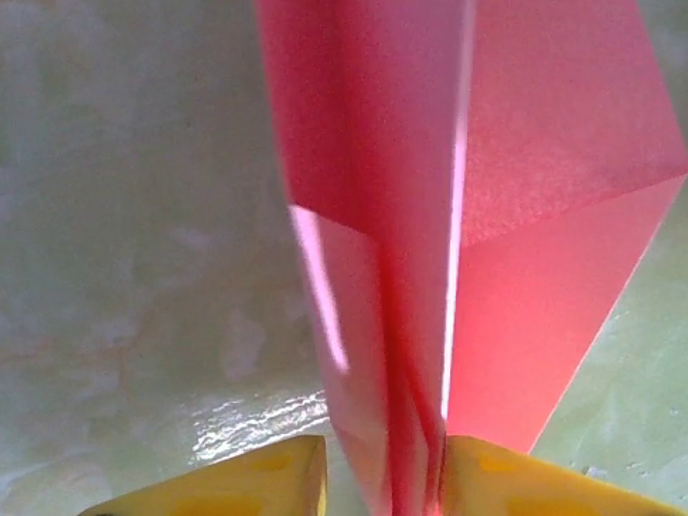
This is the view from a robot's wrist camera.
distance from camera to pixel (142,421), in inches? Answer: 4.6in.
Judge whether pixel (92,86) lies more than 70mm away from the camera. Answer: Yep.
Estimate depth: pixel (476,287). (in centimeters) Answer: 12.0cm.
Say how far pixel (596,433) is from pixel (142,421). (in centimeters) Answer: 10.4cm.
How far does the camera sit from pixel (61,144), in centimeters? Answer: 10.2cm.
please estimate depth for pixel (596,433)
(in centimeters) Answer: 13.1cm.
